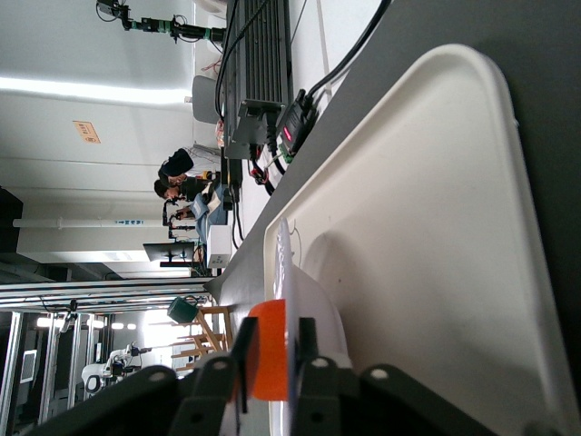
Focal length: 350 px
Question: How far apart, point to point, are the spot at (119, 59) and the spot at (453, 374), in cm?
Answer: 332.6 centimetres

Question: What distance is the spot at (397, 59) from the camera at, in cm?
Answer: 18.9 centimetres

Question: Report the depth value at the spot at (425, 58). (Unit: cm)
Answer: 14.6 centimetres

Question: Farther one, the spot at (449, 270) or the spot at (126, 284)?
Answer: the spot at (126, 284)

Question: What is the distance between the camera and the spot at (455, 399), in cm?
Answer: 13.8 centimetres

